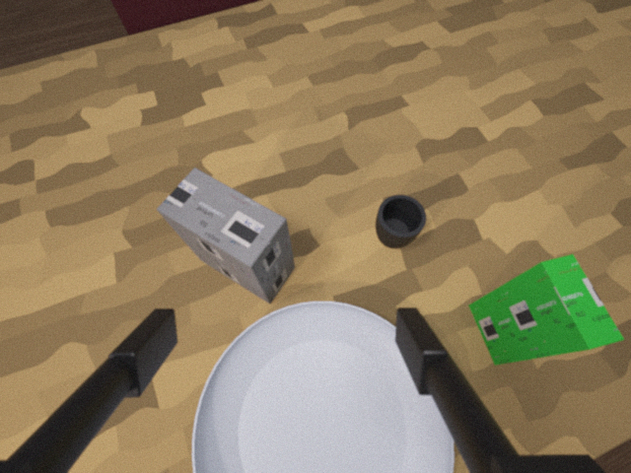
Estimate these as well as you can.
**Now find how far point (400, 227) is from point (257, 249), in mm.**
approximately 209 millimeters

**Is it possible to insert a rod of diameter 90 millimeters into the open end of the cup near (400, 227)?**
no

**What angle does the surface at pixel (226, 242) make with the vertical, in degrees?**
approximately 90°

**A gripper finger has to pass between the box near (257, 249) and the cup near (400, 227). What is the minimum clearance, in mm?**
approximately 101 millimeters

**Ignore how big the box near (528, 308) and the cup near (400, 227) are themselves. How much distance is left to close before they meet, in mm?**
approximately 90 millimeters

